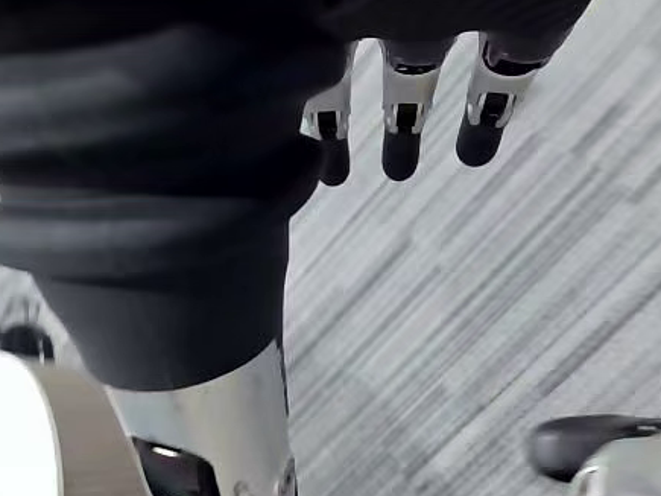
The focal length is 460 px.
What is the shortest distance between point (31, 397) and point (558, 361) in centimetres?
75.4

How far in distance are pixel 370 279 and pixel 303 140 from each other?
2.289ft

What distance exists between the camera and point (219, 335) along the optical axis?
61mm

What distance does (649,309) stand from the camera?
1.741 ft

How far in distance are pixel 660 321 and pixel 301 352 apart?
504mm

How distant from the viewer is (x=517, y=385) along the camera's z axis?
1.877 ft

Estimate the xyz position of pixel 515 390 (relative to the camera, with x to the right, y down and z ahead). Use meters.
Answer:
(0.234, 0.180, 0.571)

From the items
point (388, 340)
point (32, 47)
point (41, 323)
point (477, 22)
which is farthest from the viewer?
point (41, 323)

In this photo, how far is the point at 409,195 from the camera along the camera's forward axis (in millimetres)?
778

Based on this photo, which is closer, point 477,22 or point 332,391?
point 477,22

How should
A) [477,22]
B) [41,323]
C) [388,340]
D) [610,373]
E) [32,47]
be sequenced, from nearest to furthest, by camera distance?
[32,47]
[477,22]
[610,373]
[388,340]
[41,323]

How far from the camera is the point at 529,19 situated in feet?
0.26

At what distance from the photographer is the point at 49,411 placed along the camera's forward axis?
2.171 feet

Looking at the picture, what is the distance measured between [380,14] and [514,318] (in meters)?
0.60

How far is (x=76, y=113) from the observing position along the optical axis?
0.05 meters

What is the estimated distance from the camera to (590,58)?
27.28 inches

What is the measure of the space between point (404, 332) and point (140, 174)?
2.160 feet

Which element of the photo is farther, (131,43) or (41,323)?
(41,323)

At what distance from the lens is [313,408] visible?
0.71 meters

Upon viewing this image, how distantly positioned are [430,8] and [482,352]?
600 mm

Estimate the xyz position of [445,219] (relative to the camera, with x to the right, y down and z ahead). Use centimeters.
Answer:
(18.1, -4.4, 71.9)

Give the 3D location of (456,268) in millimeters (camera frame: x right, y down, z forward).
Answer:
(187, 31, 676)

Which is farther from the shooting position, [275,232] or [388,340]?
[388,340]
